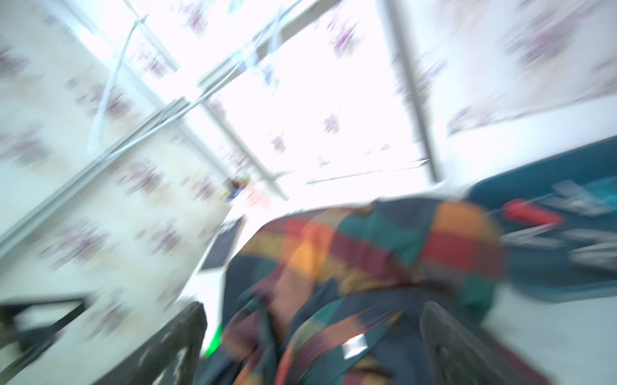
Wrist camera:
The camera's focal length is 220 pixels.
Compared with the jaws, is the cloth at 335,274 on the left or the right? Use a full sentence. The lateral correction needed for the cloth at 335,274 is to the right.
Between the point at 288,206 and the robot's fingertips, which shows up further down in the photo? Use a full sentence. In the photo, the robot's fingertips appear further down.
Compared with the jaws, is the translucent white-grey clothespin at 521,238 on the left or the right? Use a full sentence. The lateral correction needed for the translucent white-grey clothespin at 521,238 is to the right.
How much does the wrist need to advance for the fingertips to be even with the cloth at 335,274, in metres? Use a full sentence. Looking down the gripper's axis, the fingertips are behind the cloth at 335,274 by 0.131 metres.
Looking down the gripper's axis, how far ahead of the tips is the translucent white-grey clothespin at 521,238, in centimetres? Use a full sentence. In the pointing direction, the distance still to close between the jaws and the translucent white-grey clothespin at 521,238 is 18.5 centimetres.
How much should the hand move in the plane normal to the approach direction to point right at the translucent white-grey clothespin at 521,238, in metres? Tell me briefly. You'd move 0.295 metres to the right and 0.104 metres down.
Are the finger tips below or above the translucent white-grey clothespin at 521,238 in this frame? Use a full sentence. The finger tips appear below the translucent white-grey clothespin at 521,238 in the frame.
